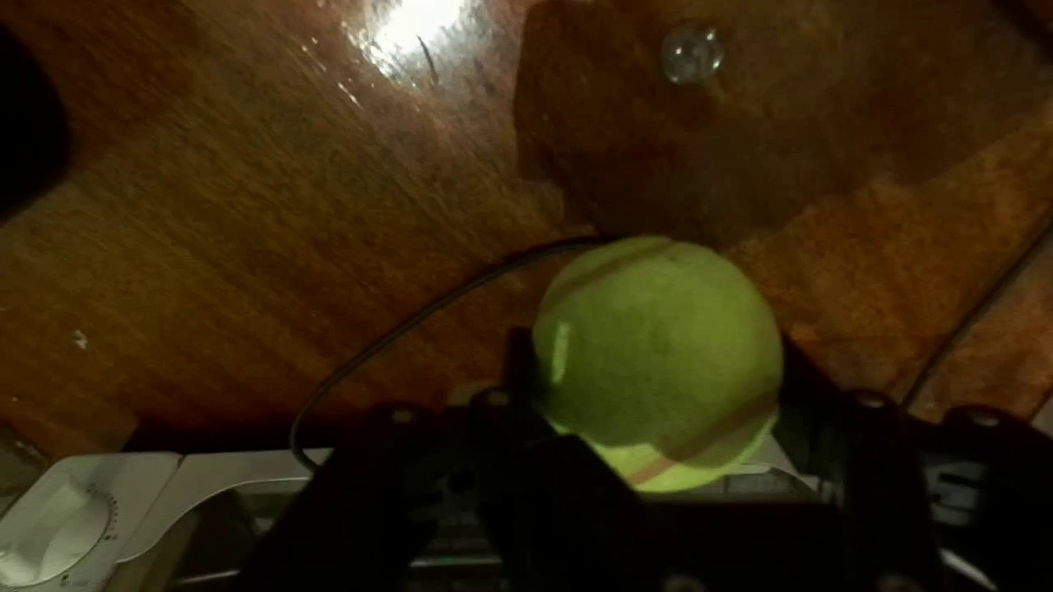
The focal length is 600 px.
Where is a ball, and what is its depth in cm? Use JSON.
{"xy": [659, 330], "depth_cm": 12.7}
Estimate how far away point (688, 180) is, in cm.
21.1
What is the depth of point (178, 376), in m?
0.274
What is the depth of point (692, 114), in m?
0.196
